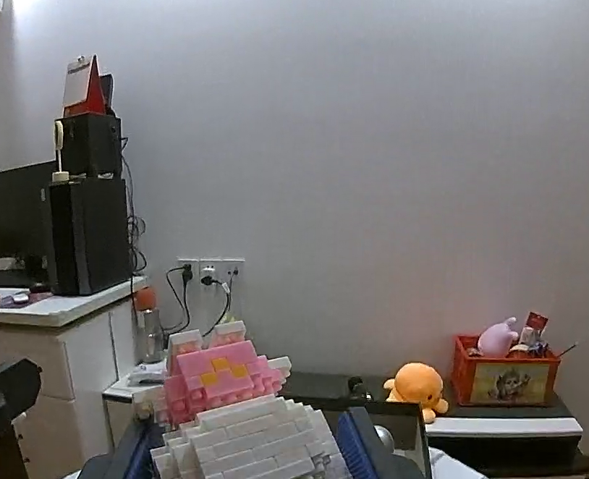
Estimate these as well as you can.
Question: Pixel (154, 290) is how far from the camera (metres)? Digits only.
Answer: 1.56

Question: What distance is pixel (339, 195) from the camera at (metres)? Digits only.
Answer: 1.43

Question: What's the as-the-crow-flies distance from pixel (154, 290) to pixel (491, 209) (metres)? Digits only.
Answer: 1.20

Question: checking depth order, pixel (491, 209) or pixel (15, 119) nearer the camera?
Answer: pixel (491, 209)

